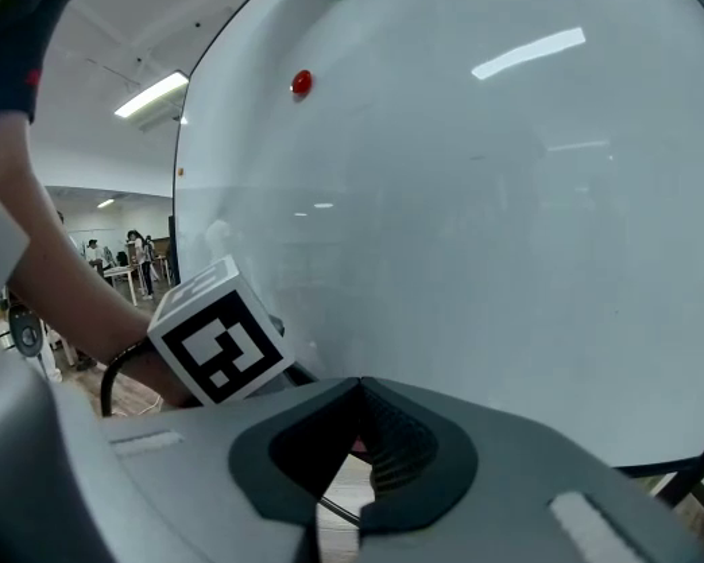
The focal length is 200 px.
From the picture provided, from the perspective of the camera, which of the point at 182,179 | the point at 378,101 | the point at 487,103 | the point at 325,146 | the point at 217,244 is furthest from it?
the point at 182,179

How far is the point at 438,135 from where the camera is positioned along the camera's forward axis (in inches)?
4.71

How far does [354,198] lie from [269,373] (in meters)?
0.153

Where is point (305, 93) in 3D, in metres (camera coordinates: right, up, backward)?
(-0.055, 0.208, -0.174)

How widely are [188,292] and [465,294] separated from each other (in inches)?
7.59

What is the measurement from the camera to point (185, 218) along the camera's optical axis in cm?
47.8

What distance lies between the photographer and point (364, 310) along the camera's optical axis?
0.189m

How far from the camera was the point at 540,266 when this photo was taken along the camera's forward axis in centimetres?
10.2

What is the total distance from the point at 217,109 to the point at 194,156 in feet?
0.495

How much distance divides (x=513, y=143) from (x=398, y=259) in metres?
0.119

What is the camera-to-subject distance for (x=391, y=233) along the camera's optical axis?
0.518 ft

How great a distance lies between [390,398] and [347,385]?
0.076 feet

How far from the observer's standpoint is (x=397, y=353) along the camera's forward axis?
178mm

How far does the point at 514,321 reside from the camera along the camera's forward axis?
0.118 metres

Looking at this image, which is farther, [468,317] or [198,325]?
[468,317]

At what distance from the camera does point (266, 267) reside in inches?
10.47

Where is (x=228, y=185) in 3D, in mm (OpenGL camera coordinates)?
(-208, 159, -293)

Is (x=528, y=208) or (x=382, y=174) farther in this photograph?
(x=382, y=174)

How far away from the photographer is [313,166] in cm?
18.8

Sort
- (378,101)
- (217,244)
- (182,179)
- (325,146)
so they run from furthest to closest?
(182,179) → (217,244) → (325,146) → (378,101)

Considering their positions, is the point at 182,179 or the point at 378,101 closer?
the point at 378,101

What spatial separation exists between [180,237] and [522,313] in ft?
2.693

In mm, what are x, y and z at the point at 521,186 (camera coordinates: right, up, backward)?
(108, 61, -99)
